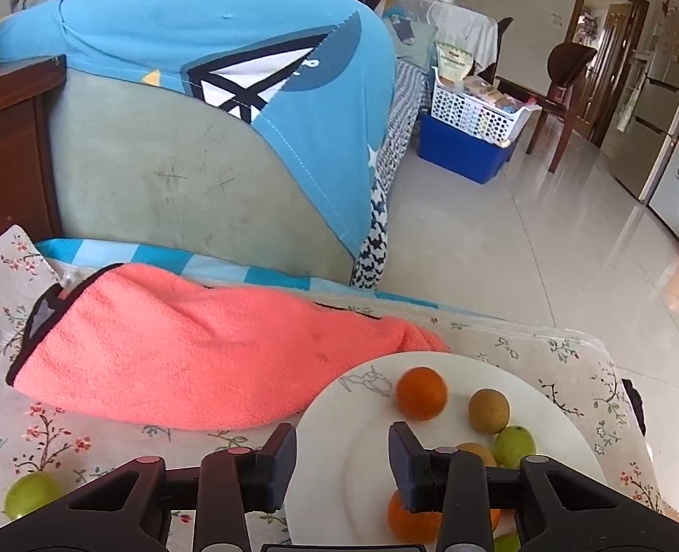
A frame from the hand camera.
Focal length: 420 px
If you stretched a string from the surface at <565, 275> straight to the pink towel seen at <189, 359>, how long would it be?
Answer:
49.2 inches
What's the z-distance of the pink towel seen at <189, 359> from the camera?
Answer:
9.1 inches
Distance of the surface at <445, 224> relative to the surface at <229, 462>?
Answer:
49.2 inches
